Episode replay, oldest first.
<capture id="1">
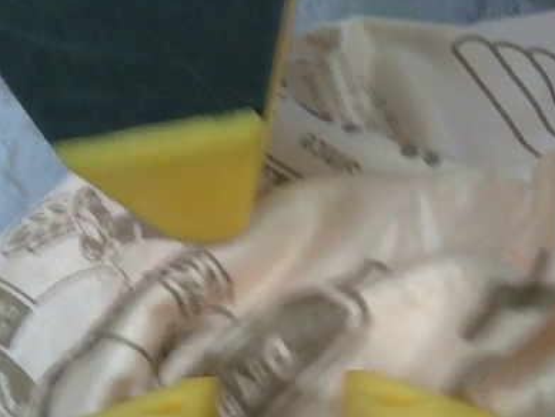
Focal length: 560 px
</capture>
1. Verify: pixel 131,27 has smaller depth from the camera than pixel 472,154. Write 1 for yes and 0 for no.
1
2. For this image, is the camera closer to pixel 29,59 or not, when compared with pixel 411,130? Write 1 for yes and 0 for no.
1
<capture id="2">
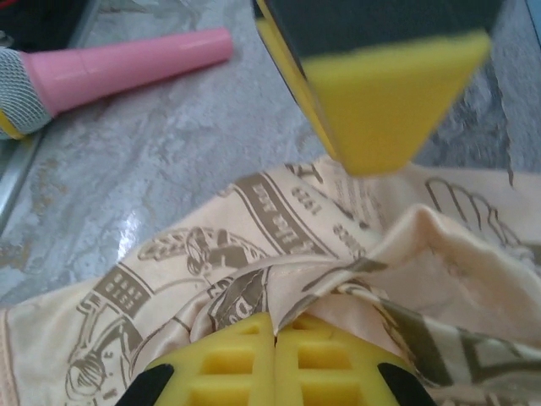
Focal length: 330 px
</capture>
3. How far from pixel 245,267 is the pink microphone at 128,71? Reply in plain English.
The segment joining the pink microphone at 128,71 and pixel 245,267 has a length of 5.9 inches.
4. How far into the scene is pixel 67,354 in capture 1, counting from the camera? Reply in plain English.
The estimated depth of pixel 67,354 in capture 1 from the camera is 6.4 inches.
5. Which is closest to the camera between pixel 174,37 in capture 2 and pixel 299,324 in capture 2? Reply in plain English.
Between pixel 174,37 in capture 2 and pixel 299,324 in capture 2, the lens is nearest to pixel 299,324 in capture 2.
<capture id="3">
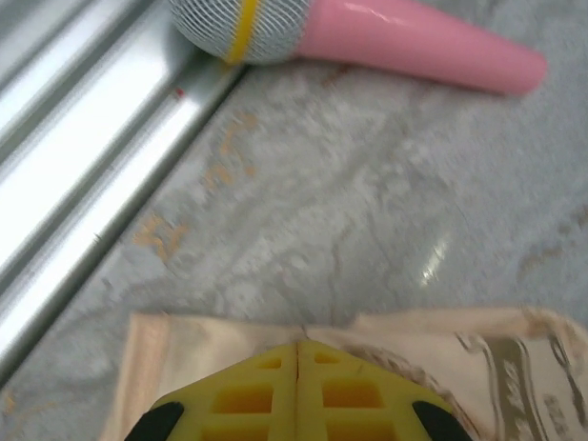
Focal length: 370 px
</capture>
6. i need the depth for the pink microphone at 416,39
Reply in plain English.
The distance between the lens and the pink microphone at 416,39 is 6.0 inches.
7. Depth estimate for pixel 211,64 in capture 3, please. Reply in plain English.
The photo places pixel 211,64 in capture 3 at a depth of 6.1 inches.
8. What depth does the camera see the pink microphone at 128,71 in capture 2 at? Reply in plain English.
From the lens, the pink microphone at 128,71 in capture 2 is about 8.3 inches away.
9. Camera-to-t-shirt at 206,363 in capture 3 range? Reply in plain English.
Relative to the camera, the t-shirt at 206,363 in capture 3 sits at a depth of 5.4 inches.
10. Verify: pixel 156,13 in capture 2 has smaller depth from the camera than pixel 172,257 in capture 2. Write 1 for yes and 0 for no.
0
